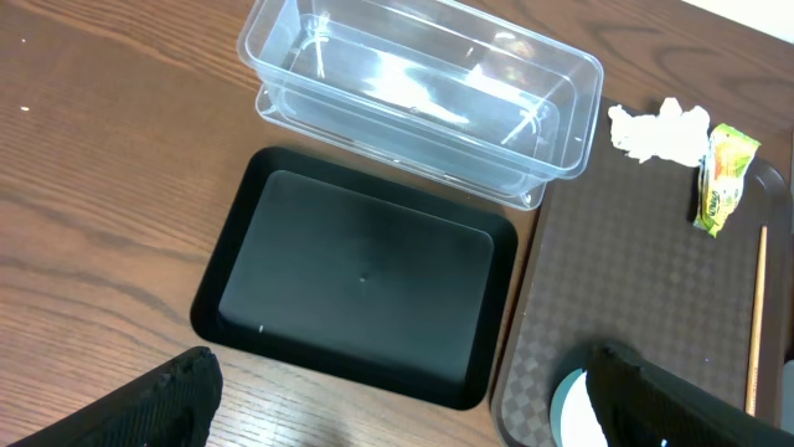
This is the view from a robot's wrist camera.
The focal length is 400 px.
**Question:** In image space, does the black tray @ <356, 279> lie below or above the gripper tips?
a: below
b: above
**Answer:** b

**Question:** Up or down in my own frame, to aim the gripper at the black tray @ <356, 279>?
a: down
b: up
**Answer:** a

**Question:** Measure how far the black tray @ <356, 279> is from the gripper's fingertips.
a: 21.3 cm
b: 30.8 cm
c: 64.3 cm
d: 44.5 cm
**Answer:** b

